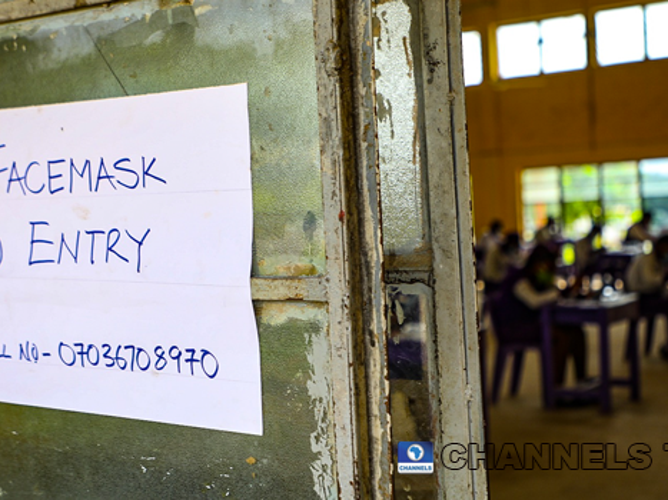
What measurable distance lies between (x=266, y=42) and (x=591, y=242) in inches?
323

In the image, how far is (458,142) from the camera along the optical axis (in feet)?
4.22

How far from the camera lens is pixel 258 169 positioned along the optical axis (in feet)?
4.08

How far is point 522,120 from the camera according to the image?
43.0ft

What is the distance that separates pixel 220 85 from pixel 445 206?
0.42 metres

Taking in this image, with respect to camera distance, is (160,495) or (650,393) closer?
(160,495)

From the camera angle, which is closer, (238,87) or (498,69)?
(238,87)

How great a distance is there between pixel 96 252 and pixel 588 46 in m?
12.4

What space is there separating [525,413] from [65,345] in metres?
3.71

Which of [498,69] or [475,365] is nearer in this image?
[475,365]

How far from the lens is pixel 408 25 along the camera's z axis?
1.29 meters

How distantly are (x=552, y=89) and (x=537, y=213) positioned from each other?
6.95ft

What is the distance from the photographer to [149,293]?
1.32 meters

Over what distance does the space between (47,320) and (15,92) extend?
430 millimetres

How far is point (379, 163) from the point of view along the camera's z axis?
128cm

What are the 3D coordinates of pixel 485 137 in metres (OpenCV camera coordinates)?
(2.58, -1.91, 13.40)

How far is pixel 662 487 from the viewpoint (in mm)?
3362

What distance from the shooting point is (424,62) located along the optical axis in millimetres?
1281

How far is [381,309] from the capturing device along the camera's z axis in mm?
1178

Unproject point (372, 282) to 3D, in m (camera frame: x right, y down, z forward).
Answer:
(0.06, 0.05, 1.18)

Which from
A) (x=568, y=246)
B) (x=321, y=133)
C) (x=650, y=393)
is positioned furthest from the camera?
(x=568, y=246)

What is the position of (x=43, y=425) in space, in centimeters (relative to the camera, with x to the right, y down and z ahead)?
(-55, 33, 147)

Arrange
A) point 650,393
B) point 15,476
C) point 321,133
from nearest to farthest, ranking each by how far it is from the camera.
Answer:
point 321,133, point 15,476, point 650,393
